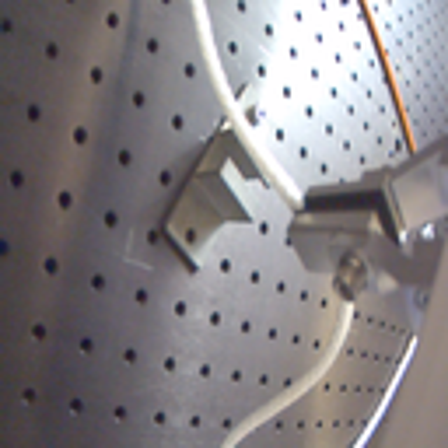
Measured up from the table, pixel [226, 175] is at 2.7 centimeters.
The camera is 17.6 centimeters above the table.
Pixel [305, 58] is 0.0 centimeters above the table.
